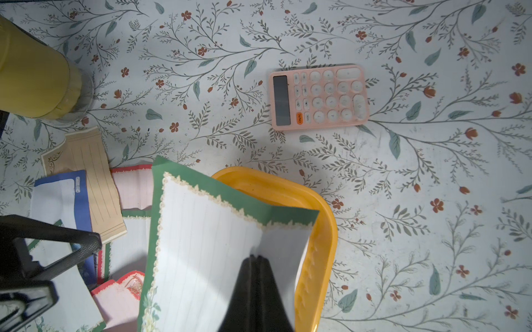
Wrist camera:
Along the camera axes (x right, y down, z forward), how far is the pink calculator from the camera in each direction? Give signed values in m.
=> (0.089, -0.091, 0.276)
